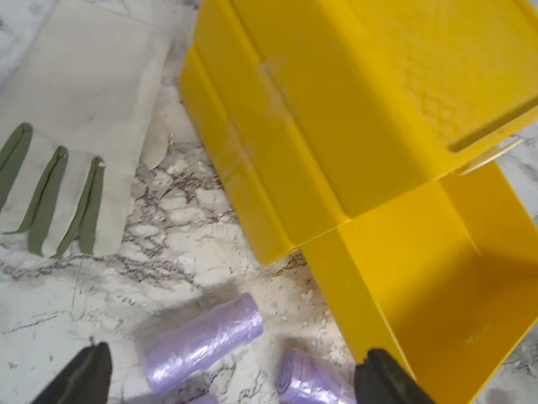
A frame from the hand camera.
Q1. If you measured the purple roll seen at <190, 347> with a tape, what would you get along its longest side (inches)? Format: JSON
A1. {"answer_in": 3.9}

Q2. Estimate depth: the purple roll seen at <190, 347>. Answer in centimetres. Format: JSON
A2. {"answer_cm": 28.2}

